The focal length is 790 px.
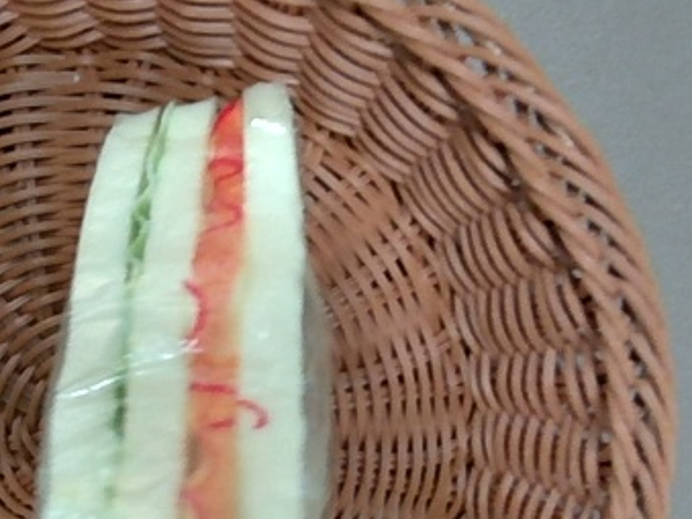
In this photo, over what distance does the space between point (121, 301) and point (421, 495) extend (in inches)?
4.86

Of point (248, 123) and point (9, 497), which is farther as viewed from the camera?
point (9, 497)

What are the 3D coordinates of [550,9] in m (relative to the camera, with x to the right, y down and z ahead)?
(0.056, -0.069, 0.241)

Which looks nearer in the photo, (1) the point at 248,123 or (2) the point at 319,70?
(1) the point at 248,123

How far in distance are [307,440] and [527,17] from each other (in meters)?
0.147

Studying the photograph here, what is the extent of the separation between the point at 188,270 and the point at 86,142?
3.18 inches

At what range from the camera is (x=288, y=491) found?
14.4cm

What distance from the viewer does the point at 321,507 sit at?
15.4 centimetres

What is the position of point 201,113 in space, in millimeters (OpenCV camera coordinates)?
(-34, -34, 188)

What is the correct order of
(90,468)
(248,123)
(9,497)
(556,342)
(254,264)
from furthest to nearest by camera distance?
1. (9,497)
2. (556,342)
3. (248,123)
4. (254,264)
5. (90,468)

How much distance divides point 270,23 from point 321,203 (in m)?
0.051

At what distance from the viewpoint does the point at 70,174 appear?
0.724 ft

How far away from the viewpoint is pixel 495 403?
0.755 feet

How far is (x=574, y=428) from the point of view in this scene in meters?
0.207

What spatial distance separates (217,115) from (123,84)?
0.048 m

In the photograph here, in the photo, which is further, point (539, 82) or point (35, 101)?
point (35, 101)

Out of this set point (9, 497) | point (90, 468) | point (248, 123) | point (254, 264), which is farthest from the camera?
point (9, 497)

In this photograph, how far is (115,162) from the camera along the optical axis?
17.7cm

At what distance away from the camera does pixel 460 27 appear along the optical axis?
0.182 metres

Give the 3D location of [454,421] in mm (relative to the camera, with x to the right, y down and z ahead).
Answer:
(32, 48, 238)

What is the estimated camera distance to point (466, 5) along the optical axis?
0.180 metres

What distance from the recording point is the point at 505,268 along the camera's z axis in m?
0.212

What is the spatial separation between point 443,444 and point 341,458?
0.031 m
